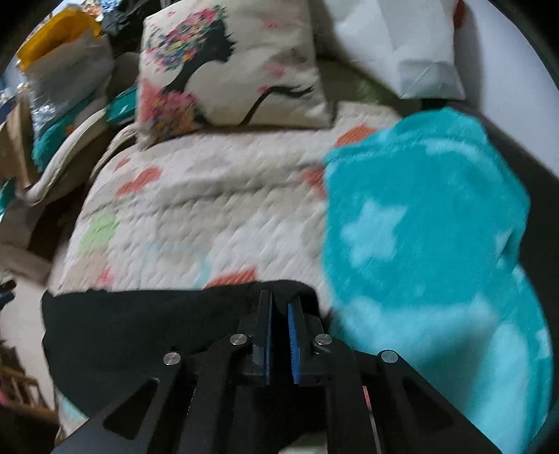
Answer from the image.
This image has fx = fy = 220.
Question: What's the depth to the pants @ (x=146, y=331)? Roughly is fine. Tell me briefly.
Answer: Maybe 16 centimeters.

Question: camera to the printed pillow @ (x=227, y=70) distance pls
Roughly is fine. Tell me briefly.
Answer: 24 centimeters, roughly.

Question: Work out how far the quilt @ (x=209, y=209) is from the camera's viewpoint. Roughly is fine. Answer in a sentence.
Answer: I'd say 25 centimeters.

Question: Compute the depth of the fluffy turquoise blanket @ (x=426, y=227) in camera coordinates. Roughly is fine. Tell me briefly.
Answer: 12 centimeters or so.

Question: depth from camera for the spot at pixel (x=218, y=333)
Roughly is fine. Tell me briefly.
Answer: 16 centimeters.

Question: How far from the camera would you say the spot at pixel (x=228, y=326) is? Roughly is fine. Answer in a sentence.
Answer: I'd estimate 16 centimeters.

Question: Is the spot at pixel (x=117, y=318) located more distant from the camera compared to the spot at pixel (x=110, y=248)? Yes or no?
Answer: no

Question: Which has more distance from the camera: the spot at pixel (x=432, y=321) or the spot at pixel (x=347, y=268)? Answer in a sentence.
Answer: I'd go with the spot at pixel (x=347, y=268).

